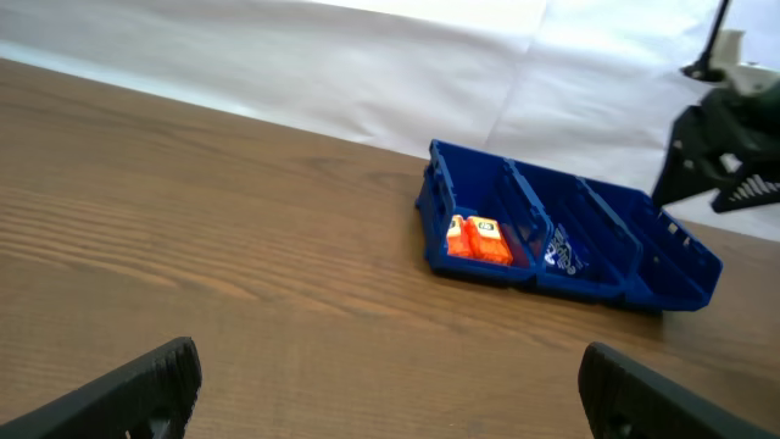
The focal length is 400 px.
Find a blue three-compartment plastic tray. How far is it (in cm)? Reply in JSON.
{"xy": [653, 270], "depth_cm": 46.7}
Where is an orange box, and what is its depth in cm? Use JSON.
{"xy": [483, 231], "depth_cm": 41.7}
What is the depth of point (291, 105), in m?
0.589
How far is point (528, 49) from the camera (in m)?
0.531
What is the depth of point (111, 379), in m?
0.076
